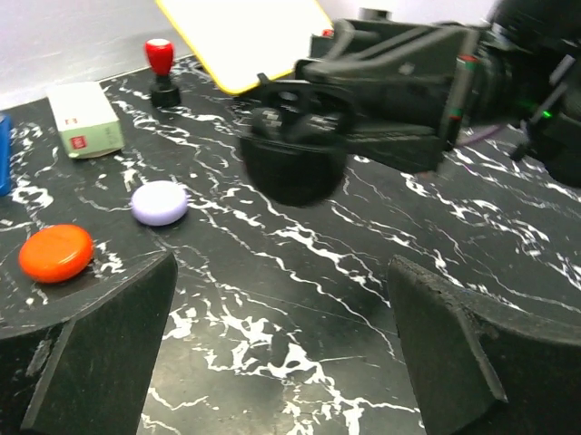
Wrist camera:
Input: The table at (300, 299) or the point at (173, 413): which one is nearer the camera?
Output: The point at (173, 413).
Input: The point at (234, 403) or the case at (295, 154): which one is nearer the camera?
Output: The case at (295, 154).
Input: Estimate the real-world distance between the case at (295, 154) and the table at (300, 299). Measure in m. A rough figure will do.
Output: 0.17 m.
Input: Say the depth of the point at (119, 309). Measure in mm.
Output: 100 mm.
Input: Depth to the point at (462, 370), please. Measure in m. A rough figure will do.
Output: 0.09 m.
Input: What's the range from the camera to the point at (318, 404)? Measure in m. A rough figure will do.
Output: 0.22 m.
